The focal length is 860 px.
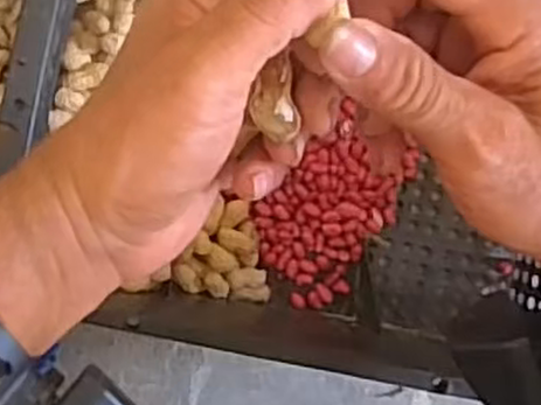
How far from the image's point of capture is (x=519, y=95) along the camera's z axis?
28.6 cm

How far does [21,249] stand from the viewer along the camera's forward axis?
0.840 ft

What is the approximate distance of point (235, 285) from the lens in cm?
63.8

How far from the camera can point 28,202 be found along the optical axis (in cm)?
25.8

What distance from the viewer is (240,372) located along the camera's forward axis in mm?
680

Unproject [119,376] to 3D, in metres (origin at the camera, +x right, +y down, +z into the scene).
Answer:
(-0.117, 0.134, 0.667)

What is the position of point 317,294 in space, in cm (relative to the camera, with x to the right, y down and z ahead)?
(3.5, 7.0, 67.0)

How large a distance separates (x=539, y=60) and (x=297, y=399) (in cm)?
46.2

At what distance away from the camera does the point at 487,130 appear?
276mm

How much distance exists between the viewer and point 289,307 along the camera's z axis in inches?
26.34

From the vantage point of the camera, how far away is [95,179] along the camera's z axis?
0.254m

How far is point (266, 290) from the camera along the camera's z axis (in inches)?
25.49

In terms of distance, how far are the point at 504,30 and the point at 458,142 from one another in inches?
1.54

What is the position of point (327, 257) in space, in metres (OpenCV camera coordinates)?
(0.043, 0.041, 0.667)

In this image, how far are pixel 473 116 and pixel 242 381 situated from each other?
44.6 centimetres
